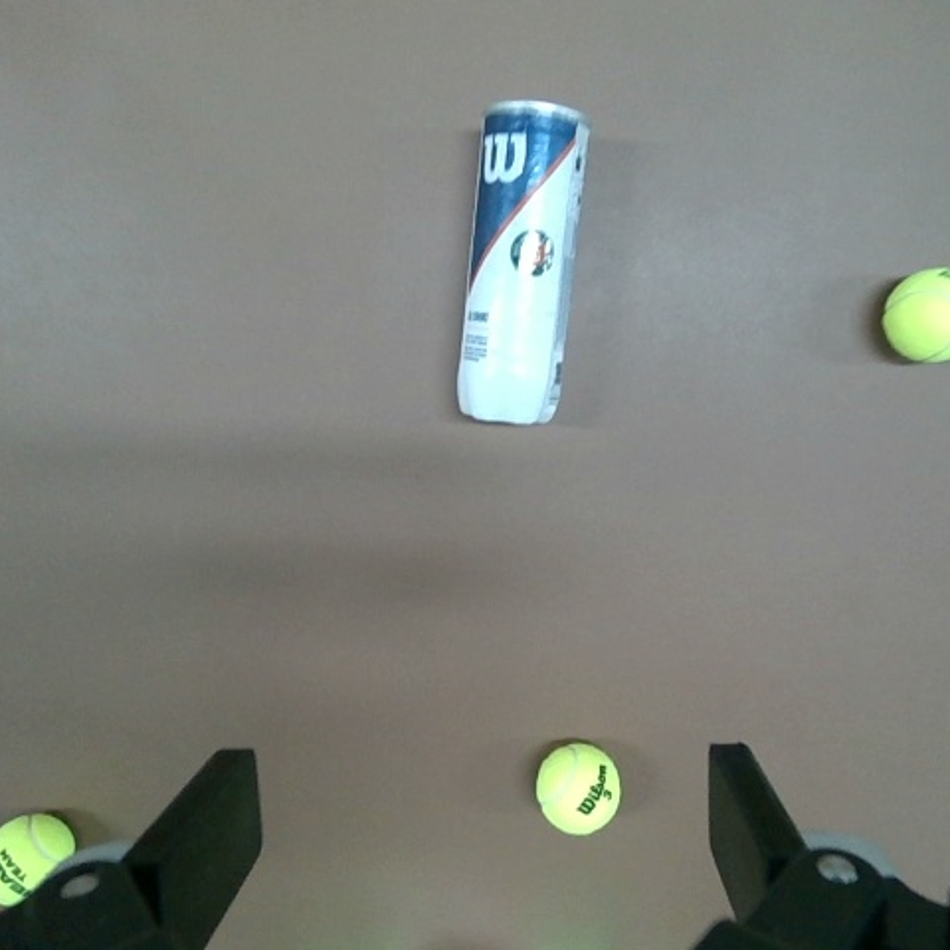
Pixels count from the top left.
Move the jaws to point at the can near <533, 159>: how far each way?

0.013 m right, 0.226 m up

What forward advance puts the fingertips level with the can near <533, 159>?

0.359 m

